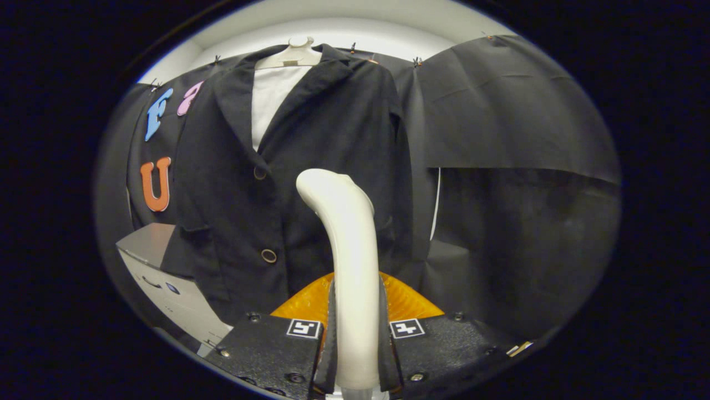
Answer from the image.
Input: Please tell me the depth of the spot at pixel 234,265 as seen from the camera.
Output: 19.1 cm
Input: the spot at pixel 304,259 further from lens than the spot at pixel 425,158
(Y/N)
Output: N
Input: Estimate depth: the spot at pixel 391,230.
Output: 24.6 cm
